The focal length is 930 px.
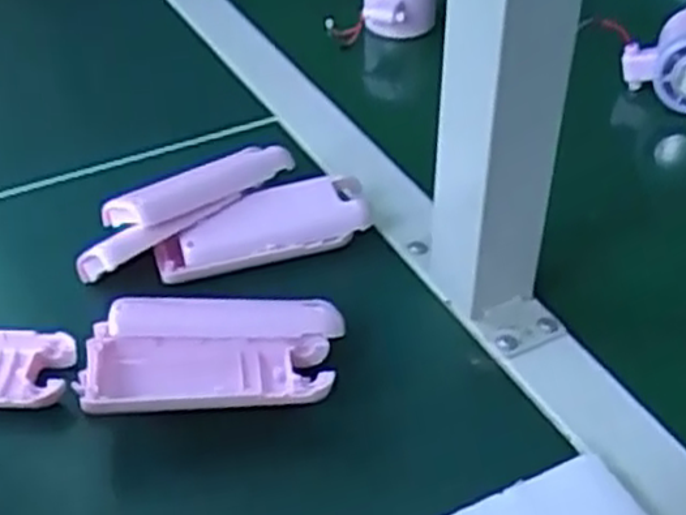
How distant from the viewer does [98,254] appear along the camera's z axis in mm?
479

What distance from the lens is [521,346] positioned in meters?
0.45

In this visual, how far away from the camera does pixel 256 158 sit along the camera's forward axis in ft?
1.70

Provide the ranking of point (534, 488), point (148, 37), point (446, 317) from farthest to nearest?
point (148, 37)
point (446, 317)
point (534, 488)

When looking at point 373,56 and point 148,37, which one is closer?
point 373,56

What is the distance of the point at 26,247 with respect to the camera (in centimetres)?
59.9

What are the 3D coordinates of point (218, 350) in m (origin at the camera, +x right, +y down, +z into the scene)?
(-0.057, 0.043, 0.427)

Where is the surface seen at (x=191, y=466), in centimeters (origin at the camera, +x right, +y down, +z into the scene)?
(-7.0, 9.7, 42.9)

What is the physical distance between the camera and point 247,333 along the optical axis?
1.400ft

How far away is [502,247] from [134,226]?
0.19 metres

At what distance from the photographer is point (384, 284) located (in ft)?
1.62

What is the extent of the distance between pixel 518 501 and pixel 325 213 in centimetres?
19.8

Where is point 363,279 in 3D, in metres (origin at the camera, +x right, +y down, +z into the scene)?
(0.011, 0.012, 0.498)

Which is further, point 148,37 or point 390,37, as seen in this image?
point 148,37

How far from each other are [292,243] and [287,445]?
11.7 centimetres

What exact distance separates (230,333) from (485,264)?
0.409ft

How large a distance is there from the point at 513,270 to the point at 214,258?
15.5cm

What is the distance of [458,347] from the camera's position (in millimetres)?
453

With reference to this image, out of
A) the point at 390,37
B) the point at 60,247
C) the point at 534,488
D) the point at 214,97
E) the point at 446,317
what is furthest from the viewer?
the point at 214,97

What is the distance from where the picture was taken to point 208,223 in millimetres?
490

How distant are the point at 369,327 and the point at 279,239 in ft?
0.23

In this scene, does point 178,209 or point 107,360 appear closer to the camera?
point 107,360

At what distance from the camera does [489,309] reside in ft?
1.51
